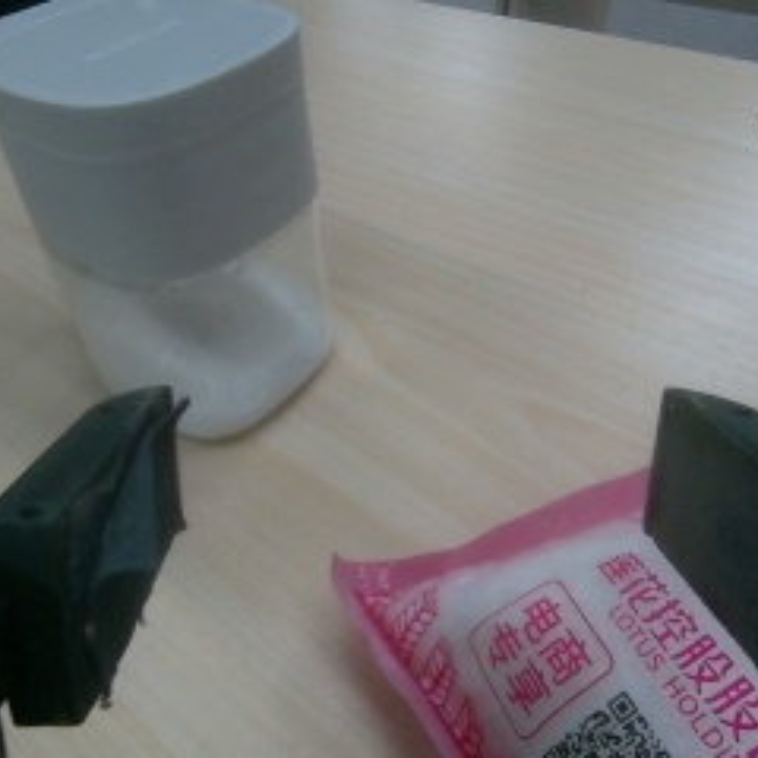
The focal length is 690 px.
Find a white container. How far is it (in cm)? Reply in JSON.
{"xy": [140, 93], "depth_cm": 15.2}
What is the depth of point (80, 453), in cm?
7.6
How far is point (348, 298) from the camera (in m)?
0.280
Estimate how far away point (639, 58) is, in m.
0.447
